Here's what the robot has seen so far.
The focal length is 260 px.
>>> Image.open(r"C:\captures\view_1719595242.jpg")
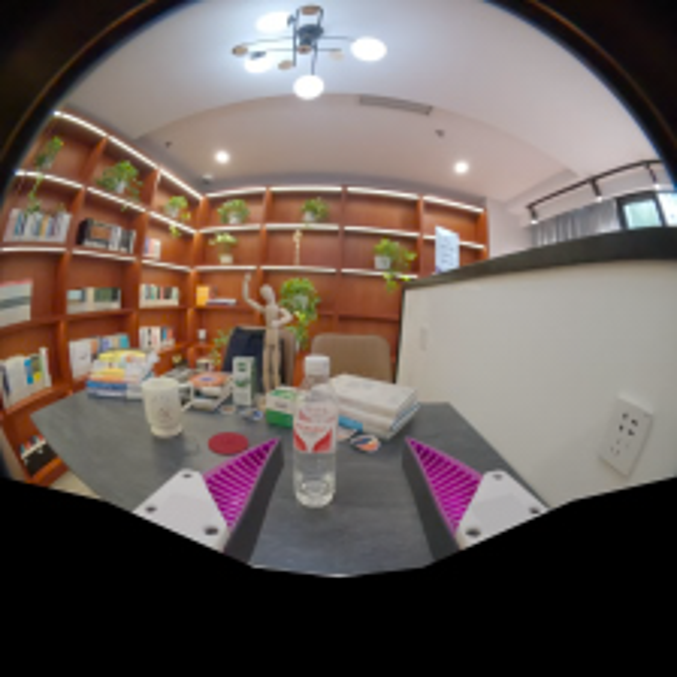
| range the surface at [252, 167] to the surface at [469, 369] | 8.8 feet |
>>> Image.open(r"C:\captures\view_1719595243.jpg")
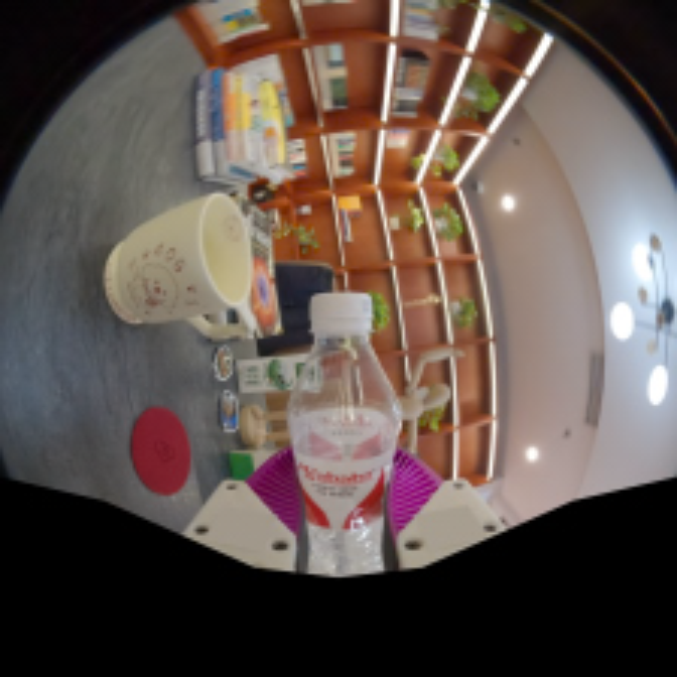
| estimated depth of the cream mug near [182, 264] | 0.4 feet |
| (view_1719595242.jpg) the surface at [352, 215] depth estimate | 8.5 feet |
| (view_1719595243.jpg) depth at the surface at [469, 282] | 7.7 feet |
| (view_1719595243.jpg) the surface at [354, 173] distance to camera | 7.2 feet |
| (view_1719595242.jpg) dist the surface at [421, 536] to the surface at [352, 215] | 9.1 feet |
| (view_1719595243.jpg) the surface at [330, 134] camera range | 5.0 feet |
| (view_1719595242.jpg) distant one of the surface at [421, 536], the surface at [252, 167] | the surface at [252, 167] |
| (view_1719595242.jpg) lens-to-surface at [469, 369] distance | 2.2 feet |
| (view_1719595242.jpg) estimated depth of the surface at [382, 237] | 8.5 feet |
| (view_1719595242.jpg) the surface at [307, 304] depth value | 8.2 feet |
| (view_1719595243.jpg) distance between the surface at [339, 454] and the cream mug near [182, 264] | 0.4 feet |
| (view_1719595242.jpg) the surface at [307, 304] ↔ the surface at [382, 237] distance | 3.4 feet |
